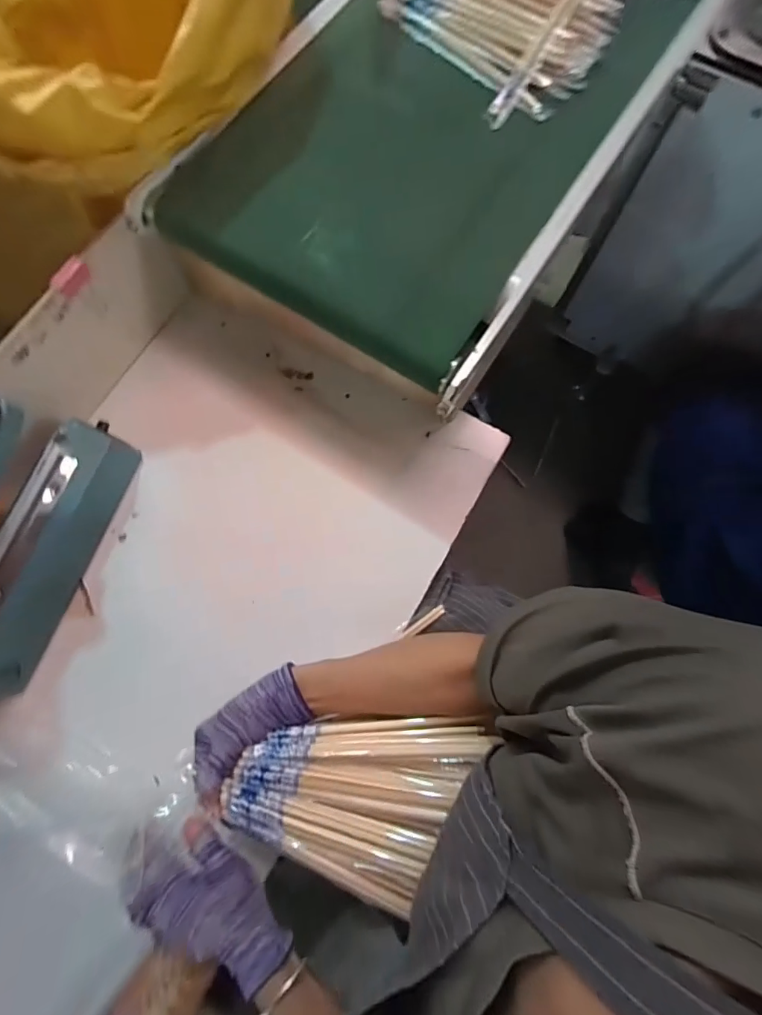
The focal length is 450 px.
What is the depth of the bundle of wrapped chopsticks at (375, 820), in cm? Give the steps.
Edge pixels: (244, 752), (435, 846)
Physical size ≈ 17.8 cm
Size in the image = √((435 − 244)² + (846 − 752)²) = 213 px
Depth = focal length × physical size ÷ size in the image = 450 × 17.8 ÷ 213 = 37.6 cm
